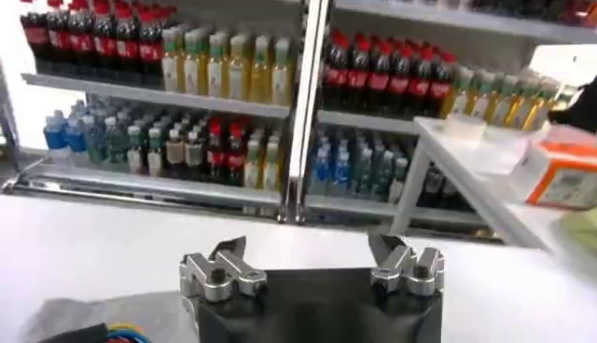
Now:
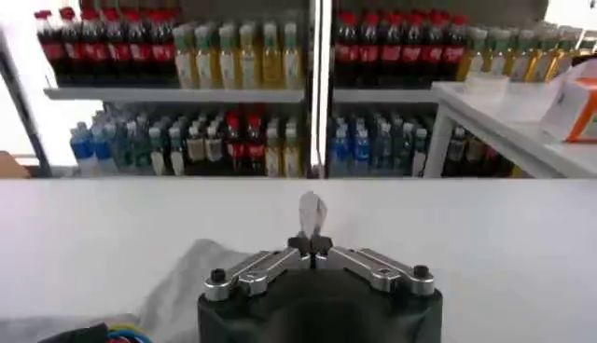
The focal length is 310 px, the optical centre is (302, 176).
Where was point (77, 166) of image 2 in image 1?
[49, 155]
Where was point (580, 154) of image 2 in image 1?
[536, 218]
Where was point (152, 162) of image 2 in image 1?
[128, 159]
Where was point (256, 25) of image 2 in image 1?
[249, 37]
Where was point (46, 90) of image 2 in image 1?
[24, 75]
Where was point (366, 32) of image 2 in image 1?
[356, 57]
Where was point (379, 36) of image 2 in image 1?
[369, 63]
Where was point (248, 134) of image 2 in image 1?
[229, 143]
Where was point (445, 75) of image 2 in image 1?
[429, 109]
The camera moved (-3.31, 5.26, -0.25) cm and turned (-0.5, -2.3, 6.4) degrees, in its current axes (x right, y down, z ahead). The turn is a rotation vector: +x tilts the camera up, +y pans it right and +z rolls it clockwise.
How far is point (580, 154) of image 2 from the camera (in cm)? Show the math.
In image 1: (536, 218)
Lens distortion: small
With the camera's turn undone = (536, 218) rotated by (0.5, 2.3, -6.4) degrees = (559, 189)
Shift in y = 189 − 154 = 35 px
Pixels from centre = 189 − 176 = 13 px
Depth = (focal length × move down − pixels from centre × move ahead) / shift = (310 × 5.26 − 13 × (-0.25)) / 35 = (1630.6 − (-3.25)) / 35 = 1633.85 / 35 = 46.7 cm
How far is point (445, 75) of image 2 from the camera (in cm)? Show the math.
In image 1: (429, 109)
Lens distortion: small
With the camera's turn undone = (429, 109) rotated by (0.5, 2.3, -6.4) degrees = (435, 90)
Shift in y = 90 − 75 = 15 px
Pixels from centre = 90 − 176 = -86 px
Depth = (focal length × move down − pixels from centre × move ahead) / shift = (310 × 5.26 − (-86) × (-0.25)) / 15 = (1630.6 − 21.5) / 15 = 1609.1 / 15 = 107.3 cm
